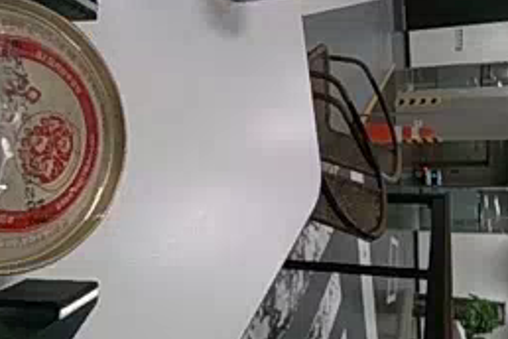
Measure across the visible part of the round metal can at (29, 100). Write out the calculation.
True size ≈ 7.7 cm
Opposite edges: (29, 0), (29, 269)
Apparent size = 269 - 0 = 269 px
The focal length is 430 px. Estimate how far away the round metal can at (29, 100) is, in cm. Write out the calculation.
Depth = focal length × true size / apparent size = 430 × 7.7 / 269 = 12.3 cm
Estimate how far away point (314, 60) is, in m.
1.716
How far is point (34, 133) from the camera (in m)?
0.124
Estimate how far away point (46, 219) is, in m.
0.127
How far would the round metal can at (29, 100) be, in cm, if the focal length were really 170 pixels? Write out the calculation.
Depth = focal length × true size / apparent size = 170 × 7.7 / 269 = 4.9 cm
